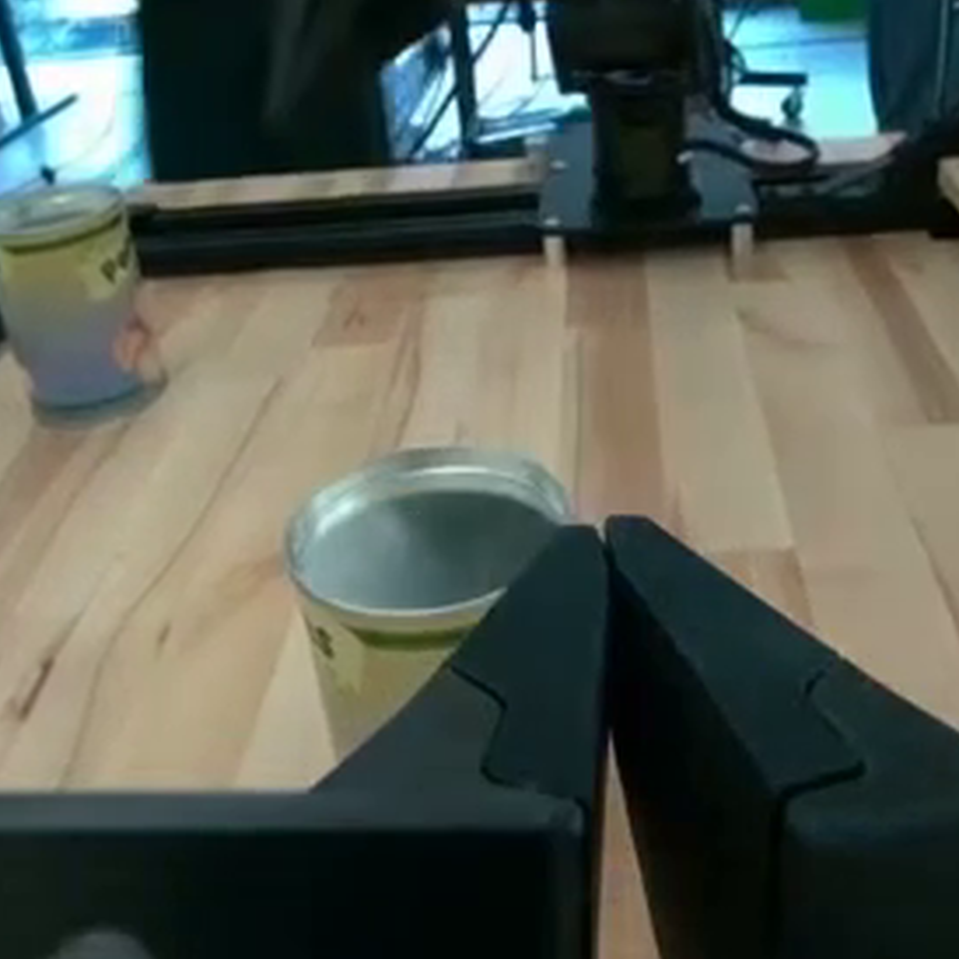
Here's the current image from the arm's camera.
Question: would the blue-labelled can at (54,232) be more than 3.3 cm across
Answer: Yes

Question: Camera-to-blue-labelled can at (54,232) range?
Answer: I'd say 49.8 cm.

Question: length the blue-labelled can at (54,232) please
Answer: I make the blue-labelled can at (54,232) about 10.3 cm.

